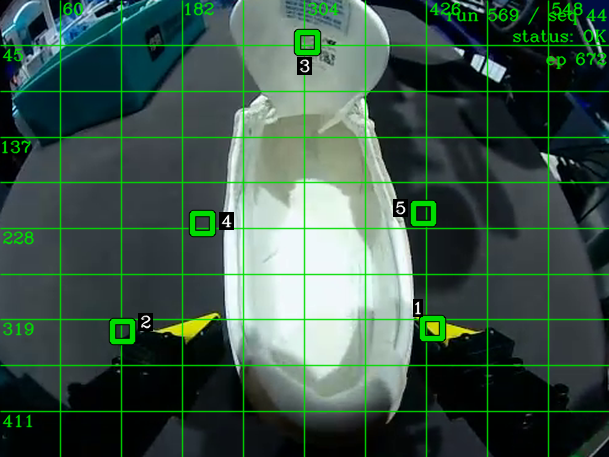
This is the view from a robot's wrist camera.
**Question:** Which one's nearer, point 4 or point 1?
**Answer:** Point 1.

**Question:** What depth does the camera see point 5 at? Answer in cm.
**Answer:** 21 cm.

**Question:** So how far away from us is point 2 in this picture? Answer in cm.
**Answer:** 16 cm.

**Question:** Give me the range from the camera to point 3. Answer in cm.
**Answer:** 10 cm.

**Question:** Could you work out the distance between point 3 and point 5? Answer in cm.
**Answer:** 17 cm.

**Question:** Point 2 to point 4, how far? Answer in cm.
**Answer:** 12 cm.

